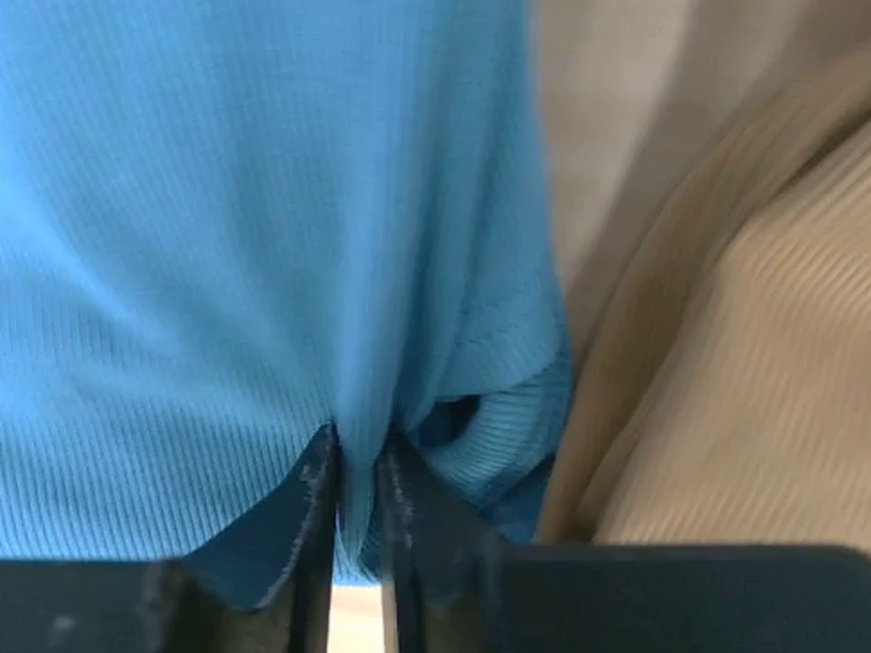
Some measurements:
Q: Estimate how much forward motion is left before the fingertips draw level with the ribbed cloth at column 166, row 201. Reply in plain English.
A: The ribbed cloth at column 166, row 201 is 0.023 metres ahead.
Q: fingertips—the tan cloth at column 764, row 402 distance? Reply in plain English.
A: Looks like 0.078 metres.
